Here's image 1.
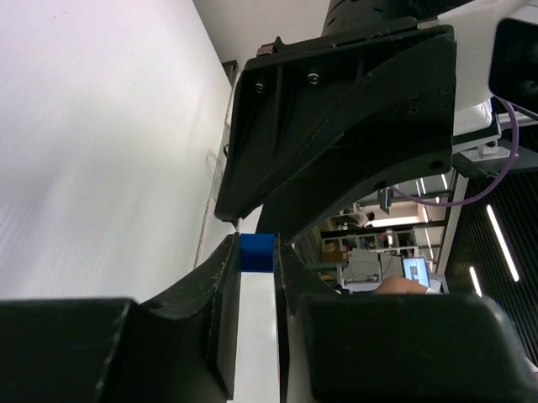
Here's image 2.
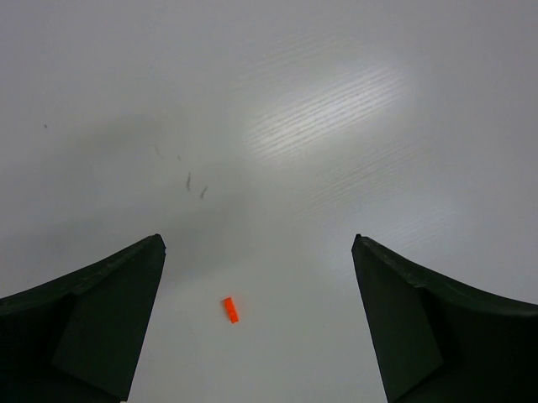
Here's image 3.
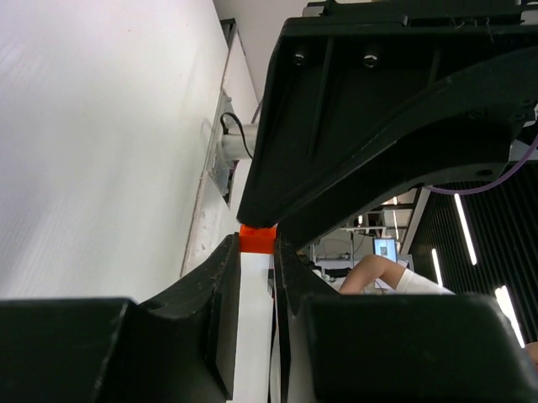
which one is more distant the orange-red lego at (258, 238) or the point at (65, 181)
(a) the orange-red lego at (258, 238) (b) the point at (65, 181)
(b)
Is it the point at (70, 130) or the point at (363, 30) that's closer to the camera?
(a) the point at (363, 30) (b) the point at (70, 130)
(a)
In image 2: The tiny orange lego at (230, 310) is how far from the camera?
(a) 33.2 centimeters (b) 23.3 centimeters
(a)
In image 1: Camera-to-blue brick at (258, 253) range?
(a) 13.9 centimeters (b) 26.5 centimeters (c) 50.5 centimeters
(a)
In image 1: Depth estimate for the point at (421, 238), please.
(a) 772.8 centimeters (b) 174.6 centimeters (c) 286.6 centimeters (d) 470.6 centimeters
(d)
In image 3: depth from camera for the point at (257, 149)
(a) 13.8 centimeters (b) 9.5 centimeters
(a)
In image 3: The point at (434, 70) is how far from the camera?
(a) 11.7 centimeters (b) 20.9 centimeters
(a)
